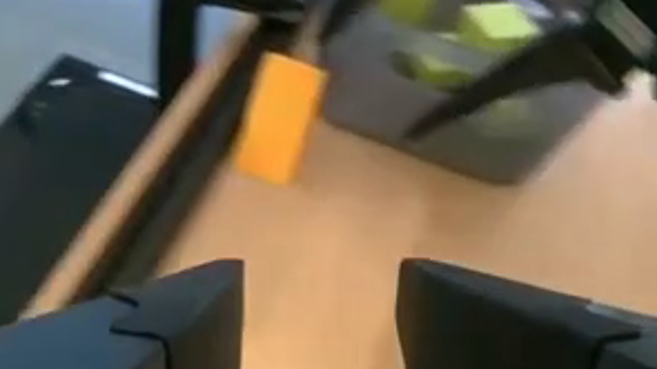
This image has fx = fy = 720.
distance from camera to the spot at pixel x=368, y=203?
About 36.1cm.
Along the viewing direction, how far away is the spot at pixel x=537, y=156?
It's about 36.9cm away.
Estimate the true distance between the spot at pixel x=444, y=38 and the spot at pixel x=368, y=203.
Best guess: 8.7cm.
